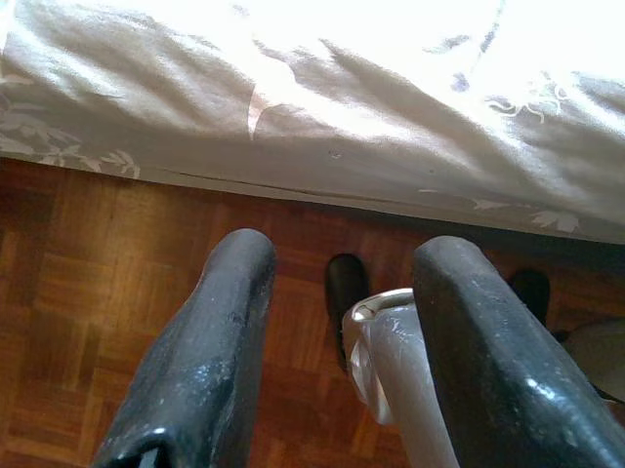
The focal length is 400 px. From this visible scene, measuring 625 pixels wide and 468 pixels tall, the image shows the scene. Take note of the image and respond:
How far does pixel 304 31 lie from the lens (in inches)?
8.56

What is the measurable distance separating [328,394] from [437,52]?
60.2cm

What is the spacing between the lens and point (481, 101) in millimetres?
218

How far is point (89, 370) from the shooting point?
693 mm

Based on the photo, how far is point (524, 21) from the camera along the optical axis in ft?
0.693

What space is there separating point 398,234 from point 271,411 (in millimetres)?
382

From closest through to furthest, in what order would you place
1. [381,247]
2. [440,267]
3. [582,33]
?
[440,267], [582,33], [381,247]

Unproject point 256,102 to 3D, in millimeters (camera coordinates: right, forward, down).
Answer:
(-36, 231, -78)

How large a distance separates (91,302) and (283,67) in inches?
25.20

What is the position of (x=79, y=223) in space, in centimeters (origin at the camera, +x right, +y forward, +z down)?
(-41.5, 67.5, -1.7)

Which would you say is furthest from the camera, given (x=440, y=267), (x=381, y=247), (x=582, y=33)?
(x=381, y=247)

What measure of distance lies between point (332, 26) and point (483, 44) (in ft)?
0.277

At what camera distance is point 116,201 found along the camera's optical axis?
2.206 feet

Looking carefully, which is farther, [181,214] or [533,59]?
[181,214]

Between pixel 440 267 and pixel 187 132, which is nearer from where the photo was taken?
pixel 440 267

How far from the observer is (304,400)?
26.74 inches

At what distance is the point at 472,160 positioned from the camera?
0.236 m

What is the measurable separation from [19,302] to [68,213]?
0.193 m

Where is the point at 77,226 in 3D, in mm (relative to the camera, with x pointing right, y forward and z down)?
(-419, 675, -12)

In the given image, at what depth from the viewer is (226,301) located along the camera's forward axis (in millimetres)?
67

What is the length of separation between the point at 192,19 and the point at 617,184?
274mm

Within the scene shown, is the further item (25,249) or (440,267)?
(25,249)

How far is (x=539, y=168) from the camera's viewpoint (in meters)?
0.235
